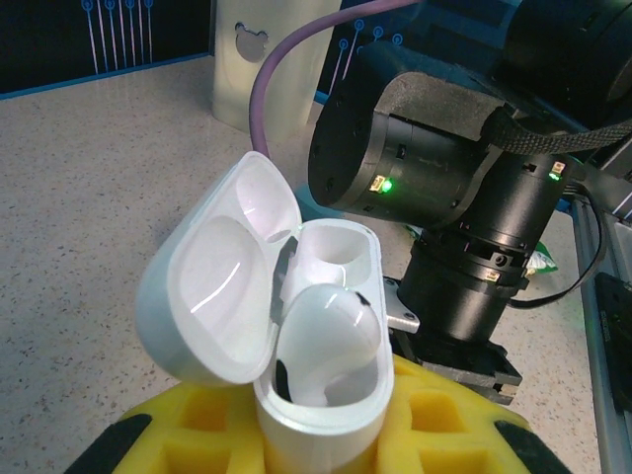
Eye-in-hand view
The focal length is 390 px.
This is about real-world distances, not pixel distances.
**Question:** How far is it from pixel x=38, y=269 over to pixel x=357, y=373? Tell me briefly.
**Answer:** Estimated: 32.4 centimeters.

**Question:** Calculate the distance from pixel x=157, y=405 to pixel x=265, y=215. Tell me briefly.
**Answer:** Just about 4.0 centimeters.

**Question:** Could you estimate how far pixel x=265, y=215 is from the camera? Tell me briefly.
**Answer:** Its depth is about 8.1 centimeters.

**Question:** How much distance lies between pixel x=102, y=42 and pixel x=448, y=276, point to point? Tell me briefly.
**Answer:** Roughly 63.4 centimeters.

**Question:** Are the camera and pixel x=357, y=373 less than 2 centimeters apart? (yes/no)
**Answer:** No.

